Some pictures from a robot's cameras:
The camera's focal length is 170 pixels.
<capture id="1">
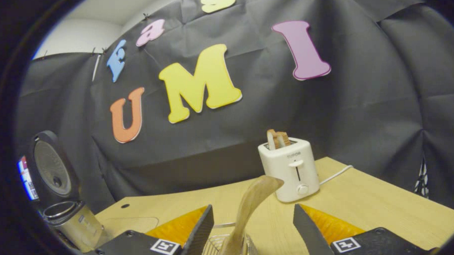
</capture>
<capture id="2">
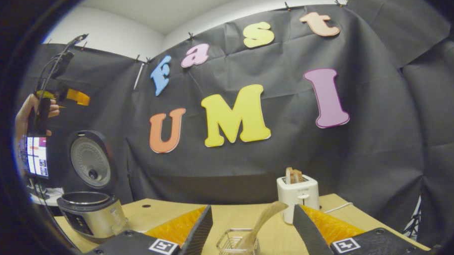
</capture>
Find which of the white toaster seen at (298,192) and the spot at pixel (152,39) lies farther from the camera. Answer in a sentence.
I think the spot at pixel (152,39).
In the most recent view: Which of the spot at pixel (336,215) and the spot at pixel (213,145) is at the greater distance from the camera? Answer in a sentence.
The spot at pixel (213,145), it's more distant.
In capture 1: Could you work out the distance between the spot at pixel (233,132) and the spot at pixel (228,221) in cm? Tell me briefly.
Around 37.5 cm.
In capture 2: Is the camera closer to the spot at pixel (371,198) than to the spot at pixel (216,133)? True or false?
true
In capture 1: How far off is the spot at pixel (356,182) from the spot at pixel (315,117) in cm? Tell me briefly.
Close to 31.1 cm.
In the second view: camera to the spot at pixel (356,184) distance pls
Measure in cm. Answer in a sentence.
It's roughly 51.1 cm from the lens.
